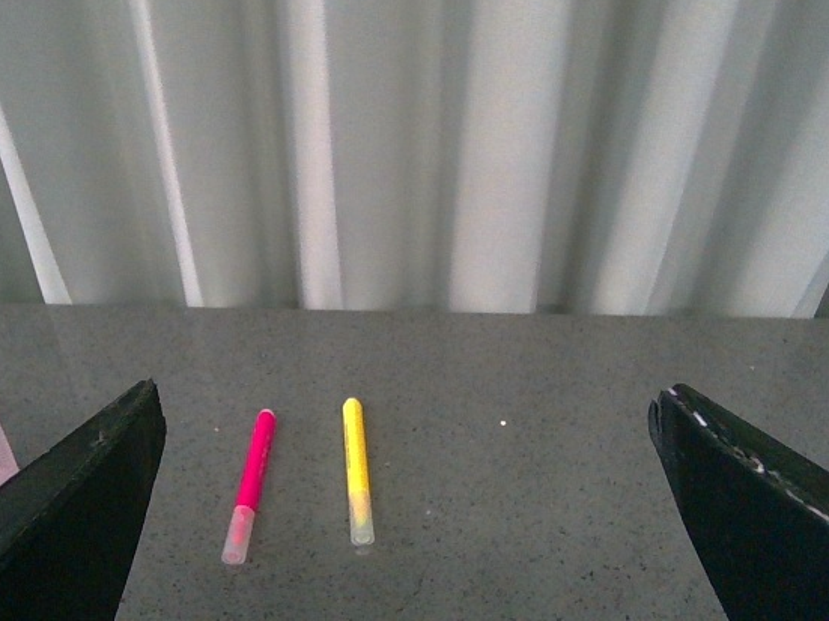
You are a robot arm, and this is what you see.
The distance separating the pink pen from the fingertips is 36.5 cm.
Centering the tool tip on the yellow marker calls for a sideways translation of 0.3 cm left.
The yellow marker lies ahead of the gripper tips, along the gripper axis, by 23.4 cm.
In the gripper's frame, the yellow marker sits relative to its pointing line, up or down, at 28.4 cm down.
